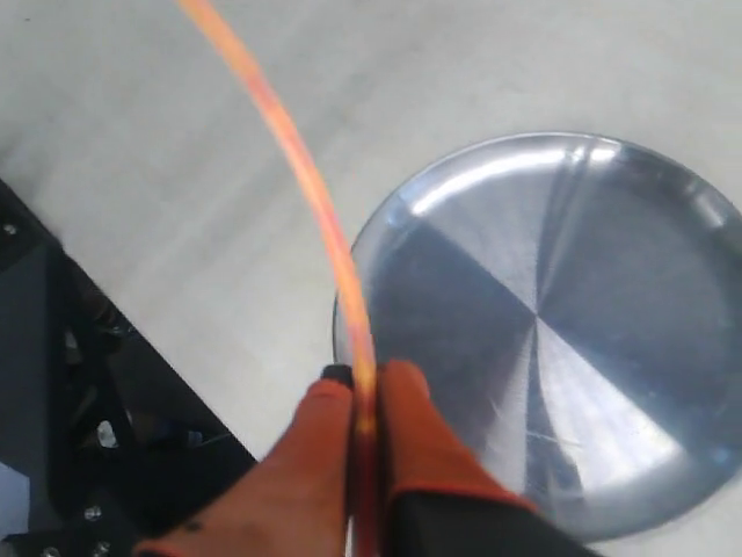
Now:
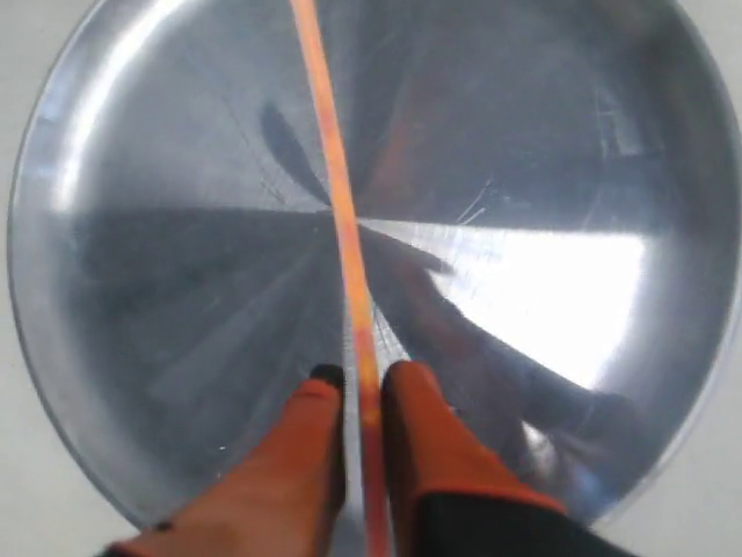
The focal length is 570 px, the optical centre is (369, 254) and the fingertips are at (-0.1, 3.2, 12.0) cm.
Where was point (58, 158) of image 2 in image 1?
[415, 198]
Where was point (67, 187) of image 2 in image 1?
[413, 209]
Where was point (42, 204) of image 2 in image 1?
[398, 208]
